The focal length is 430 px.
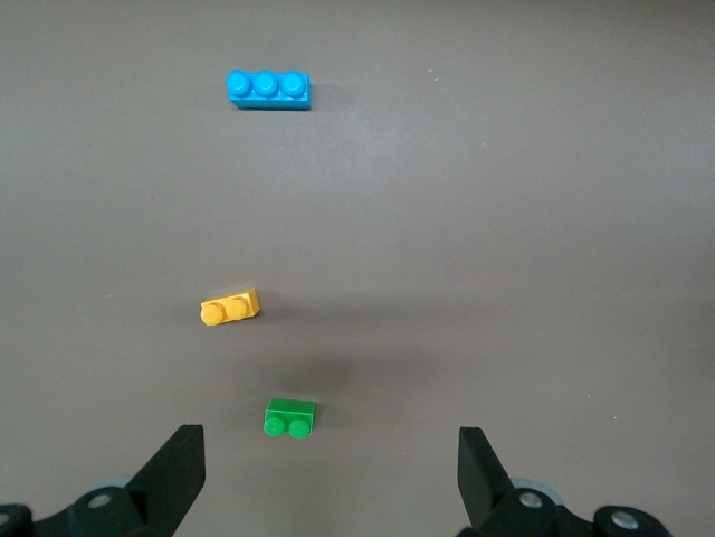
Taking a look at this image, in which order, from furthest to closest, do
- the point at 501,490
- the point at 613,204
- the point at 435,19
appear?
the point at 613,204
the point at 435,19
the point at 501,490

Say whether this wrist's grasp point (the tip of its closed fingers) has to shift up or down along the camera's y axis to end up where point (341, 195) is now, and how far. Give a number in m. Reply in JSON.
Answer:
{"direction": "up", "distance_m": 0.164}

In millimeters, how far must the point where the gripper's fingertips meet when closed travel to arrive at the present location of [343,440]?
486

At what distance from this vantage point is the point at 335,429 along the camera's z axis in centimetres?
61.4

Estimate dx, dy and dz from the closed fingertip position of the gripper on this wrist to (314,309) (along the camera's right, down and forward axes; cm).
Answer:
(-5.3, -1.4, 42.3)

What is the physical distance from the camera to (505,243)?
0.58 metres

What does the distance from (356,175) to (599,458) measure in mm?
538

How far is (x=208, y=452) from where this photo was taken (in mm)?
615

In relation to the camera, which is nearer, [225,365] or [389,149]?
[389,149]

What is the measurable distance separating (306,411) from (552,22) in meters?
0.59

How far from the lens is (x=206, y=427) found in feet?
2.00

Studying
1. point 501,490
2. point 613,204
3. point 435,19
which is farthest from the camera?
point 613,204

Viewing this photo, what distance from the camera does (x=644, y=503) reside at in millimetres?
643

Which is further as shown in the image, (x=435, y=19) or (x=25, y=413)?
(x=25, y=413)

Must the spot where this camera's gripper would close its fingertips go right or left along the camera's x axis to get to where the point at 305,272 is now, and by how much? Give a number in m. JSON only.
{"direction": "left", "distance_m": 0.064}

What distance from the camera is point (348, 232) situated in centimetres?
57.3

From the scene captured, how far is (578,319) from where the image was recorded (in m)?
0.60

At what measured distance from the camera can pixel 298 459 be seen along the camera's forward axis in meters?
0.62

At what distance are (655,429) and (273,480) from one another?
0.56m

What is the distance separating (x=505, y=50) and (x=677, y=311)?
0.43 m

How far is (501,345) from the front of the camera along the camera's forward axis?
1.971 feet

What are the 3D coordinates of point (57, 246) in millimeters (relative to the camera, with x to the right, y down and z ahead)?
(-401, -35, 567)

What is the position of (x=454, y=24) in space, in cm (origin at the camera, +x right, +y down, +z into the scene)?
(11.6, -31.1, 53.7)

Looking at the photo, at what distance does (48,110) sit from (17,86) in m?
0.04

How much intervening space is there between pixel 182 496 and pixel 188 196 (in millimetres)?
485

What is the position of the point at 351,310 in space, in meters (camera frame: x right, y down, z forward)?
(-0.013, 0.050, 0.589)

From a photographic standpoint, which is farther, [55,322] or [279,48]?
[55,322]
